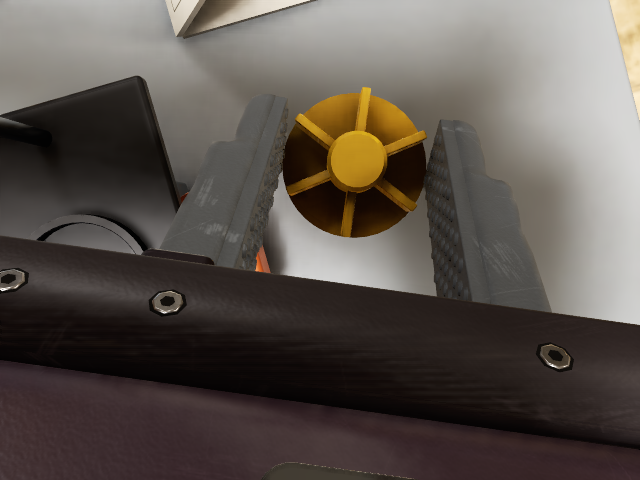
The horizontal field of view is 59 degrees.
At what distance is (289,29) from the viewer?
0.886ft

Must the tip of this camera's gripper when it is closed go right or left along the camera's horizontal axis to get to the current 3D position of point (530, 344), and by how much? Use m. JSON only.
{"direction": "right", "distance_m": 0.017}

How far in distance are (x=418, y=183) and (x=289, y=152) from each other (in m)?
0.039

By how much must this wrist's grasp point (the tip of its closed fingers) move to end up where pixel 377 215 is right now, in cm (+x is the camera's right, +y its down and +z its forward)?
(0.6, 2.2, 0.4)

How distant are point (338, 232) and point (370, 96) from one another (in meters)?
0.041

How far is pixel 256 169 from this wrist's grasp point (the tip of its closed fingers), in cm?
4.6

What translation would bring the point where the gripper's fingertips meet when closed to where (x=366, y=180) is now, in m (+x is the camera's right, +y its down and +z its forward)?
(0.001, 0.013, -0.012)

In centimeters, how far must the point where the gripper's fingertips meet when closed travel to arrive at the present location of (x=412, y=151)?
1.6

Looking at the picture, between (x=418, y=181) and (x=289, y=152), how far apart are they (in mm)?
39

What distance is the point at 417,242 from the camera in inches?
10.83

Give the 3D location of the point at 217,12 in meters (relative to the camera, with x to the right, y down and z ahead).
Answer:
(-0.049, -0.108, 0.267)

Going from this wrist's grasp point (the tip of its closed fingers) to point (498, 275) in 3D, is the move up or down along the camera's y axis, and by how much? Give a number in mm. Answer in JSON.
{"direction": "down", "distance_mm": 35}

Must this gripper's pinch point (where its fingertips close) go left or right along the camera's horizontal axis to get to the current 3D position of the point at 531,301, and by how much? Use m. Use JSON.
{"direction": "right", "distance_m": 0.026}

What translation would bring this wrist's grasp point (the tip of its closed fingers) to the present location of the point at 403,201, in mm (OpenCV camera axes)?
(12, 18, -7)

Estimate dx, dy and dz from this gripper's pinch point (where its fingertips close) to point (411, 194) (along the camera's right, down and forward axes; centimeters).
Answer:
(1.6, 1.6, 0.4)

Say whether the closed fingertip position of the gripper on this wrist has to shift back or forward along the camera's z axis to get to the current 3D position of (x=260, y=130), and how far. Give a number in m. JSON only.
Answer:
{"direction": "back", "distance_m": 0.024}

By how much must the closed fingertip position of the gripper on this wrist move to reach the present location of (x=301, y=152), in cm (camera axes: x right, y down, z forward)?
(-1.6, 0.3, 0.3)

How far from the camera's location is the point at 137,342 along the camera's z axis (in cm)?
6.7

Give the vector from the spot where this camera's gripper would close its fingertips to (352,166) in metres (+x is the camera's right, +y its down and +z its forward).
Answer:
(-0.002, 0.009, -0.012)

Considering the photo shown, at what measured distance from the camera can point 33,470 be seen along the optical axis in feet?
0.175
